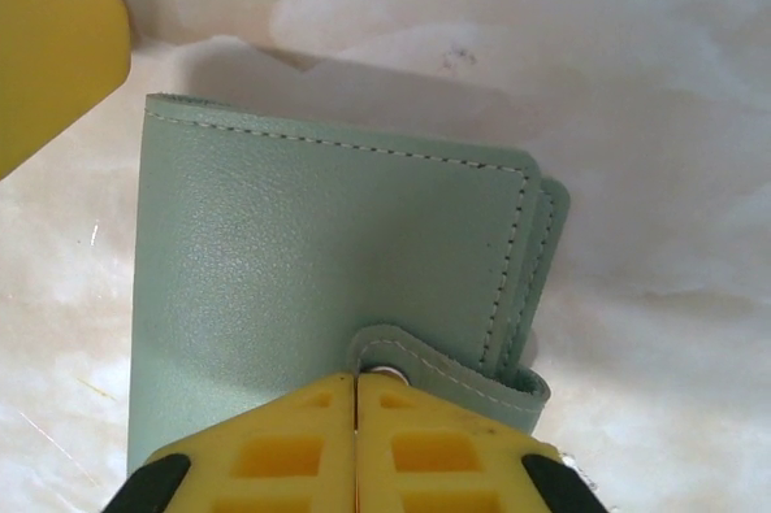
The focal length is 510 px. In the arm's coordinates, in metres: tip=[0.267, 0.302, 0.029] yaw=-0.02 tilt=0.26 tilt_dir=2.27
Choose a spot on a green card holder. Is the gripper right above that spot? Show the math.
Green card holder: pixel (316, 240)
Where the gripper would land: (373, 343)
Gap right in the image: about -0.008 m
Gap up in the image: about 0.029 m
Image right, in the arm's axes = (cos(yaw), sin(yaw)) = (cos(-0.02), sin(-0.02)) = (1.000, -0.020)
Image up, in the arm's axes = (-sin(yaw), cos(yaw)) = (0.020, 1.000)
Move = gap right * image right + gap up * image up = -0.008 * (1.000, -0.020) + 0.029 * (0.020, 1.000) = (-0.007, 0.029) m
Goal = tip + move = (0.267, 0.302) + (-0.007, 0.029) = (0.260, 0.331) m
Distance to move = sqrt((-0.007)^2 + 0.029^2) = 0.030 m
Lined up (within 0.02 m)? 0.030 >= 0.02, so no
